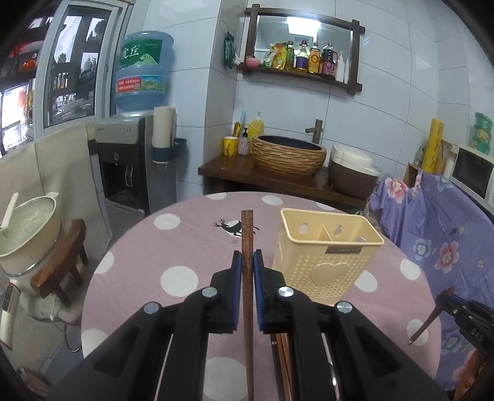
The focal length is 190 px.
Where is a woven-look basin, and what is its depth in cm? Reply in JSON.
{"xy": [282, 155], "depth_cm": 77.9}
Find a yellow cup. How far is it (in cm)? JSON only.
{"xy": [230, 142], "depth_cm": 106.0}
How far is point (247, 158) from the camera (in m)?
1.067
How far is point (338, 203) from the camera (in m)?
0.803
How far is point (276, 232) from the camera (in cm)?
47.5
